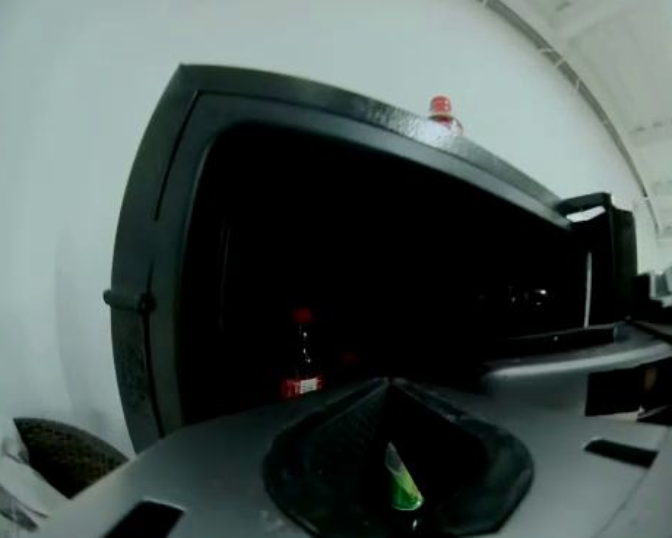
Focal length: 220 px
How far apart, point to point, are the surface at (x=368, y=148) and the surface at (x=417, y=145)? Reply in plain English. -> From the surface at (x=368, y=148) to the surface at (x=417, y=145) it is 2.8 cm.
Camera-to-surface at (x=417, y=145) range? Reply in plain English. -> The camera is separated from the surface at (x=417, y=145) by 10.3 cm.
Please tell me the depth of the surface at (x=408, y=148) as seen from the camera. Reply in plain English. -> The distance between the lens and the surface at (x=408, y=148) is 10.2 cm.
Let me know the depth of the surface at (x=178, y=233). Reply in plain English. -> In camera coordinates, the surface at (x=178, y=233) has a depth of 8.4 cm.
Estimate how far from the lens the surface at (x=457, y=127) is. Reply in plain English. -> From the lens, the surface at (x=457, y=127) is about 21.3 cm away.
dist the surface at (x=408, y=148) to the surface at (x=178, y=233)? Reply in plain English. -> Measured in 3D, the distance from the surface at (x=408, y=148) to the surface at (x=178, y=233) is 11.3 cm.
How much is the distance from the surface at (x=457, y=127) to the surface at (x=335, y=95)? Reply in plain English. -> The Euclidean distance from the surface at (x=457, y=127) to the surface at (x=335, y=95) measures 20.5 cm.
